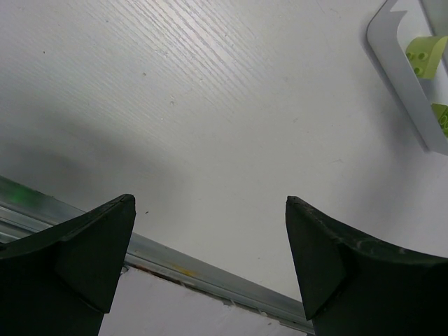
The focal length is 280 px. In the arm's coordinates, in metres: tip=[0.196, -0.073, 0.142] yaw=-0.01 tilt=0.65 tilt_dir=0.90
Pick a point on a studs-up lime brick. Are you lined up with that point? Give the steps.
Studs-up lime brick: pixel (425, 50)
Going straight down, the gripper lands at: (155, 141)
Gap right in the picture ≈ 0.309 m
Gap up in the picture ≈ 0.082 m
Picture right, in the arm's axes = (cos(yaw), sin(yaw)) = (cos(-0.01), sin(-0.01)) = (1.000, -0.010)
Picture up, in the arm's axes = (-sin(yaw), cos(yaw)) = (0.010, 1.000)
Move = gap right × picture right + gap up × picture up = 0.309 × (1.000, -0.010) + 0.082 × (0.010, 1.000) = (0.310, 0.079) m
Goal = tip + move = (0.196, -0.073) + (0.310, 0.079) = (0.506, 0.006) m
Distance to move = √(0.310² + 0.079²) = 0.320 m
Lined up (within 0.02 m)? 0.320 ≥ 0.02, so no
